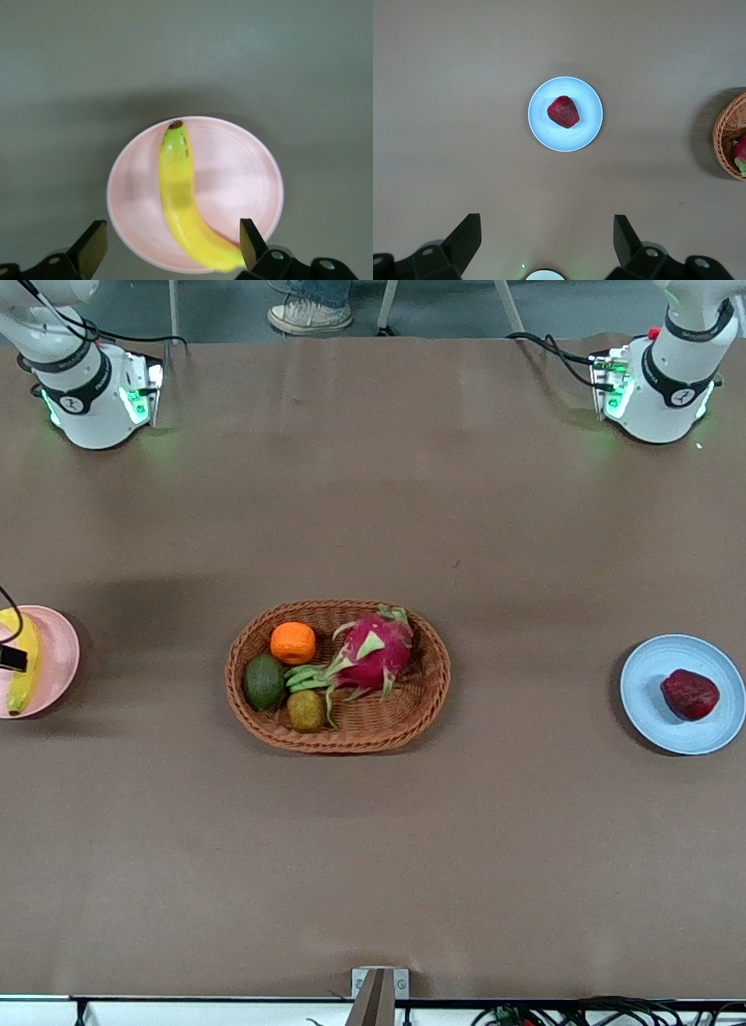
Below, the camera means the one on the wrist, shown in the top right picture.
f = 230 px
The distance from the camera to the apple @ <564, 111> is 554 millimetres.
Depth comparison of the spot at pixel <479, 268> and the spot at pixel <569, 102>: the farther is the spot at pixel <479, 268>.
The 3D distance between the apple @ <564, 111> and the spot at pixel <530, 198> comes to 287 millimetres.
From the lens, the spot at pixel <530, 198> is about 674 millimetres away.
The estimated depth of the spot at pixel <541, 70> from the camera is 607 millimetres.
From the viewpoint of this photo, the spot at pixel <600, 229> is 677 millimetres away.
Measured from the camera, the spot at pixel <510, 113> is 633 millimetres away.
The spot at pixel <590, 24> has a depth from the camera of 578 millimetres.
